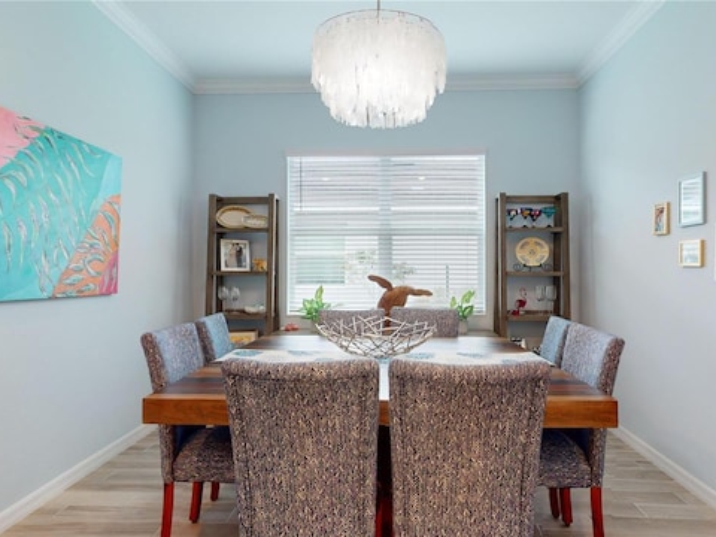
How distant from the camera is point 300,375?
4.34 ft

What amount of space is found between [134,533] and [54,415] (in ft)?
2.69

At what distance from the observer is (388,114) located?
2313mm

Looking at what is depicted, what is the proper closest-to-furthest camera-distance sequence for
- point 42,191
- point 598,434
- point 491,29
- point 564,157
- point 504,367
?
1. point 504,367
2. point 598,434
3. point 42,191
4. point 491,29
5. point 564,157

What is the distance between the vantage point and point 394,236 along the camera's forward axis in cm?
421

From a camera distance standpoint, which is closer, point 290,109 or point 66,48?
point 66,48

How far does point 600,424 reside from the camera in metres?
1.55

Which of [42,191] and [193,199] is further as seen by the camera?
[193,199]

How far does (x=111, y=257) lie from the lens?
302 centimetres

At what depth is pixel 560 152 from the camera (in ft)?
13.3

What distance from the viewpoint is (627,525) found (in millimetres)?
2188

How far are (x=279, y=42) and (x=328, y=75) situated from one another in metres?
1.55

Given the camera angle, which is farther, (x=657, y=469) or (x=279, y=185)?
(x=279, y=185)

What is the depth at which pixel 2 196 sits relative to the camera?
2180mm

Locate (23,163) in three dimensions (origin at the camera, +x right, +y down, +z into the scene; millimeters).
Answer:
(-1529, -481, 2304)

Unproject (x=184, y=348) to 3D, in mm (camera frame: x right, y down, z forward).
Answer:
(-753, 347, 2169)

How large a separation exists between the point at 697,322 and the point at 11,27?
3603 millimetres

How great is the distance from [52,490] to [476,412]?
2353 millimetres

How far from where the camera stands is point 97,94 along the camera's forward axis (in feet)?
9.64

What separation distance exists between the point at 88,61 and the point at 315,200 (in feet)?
6.33

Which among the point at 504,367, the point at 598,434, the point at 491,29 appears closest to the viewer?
the point at 504,367

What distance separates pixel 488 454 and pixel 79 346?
2389 mm

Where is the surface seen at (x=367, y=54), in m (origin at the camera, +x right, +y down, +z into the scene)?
(0.04, -0.90, 2.07)
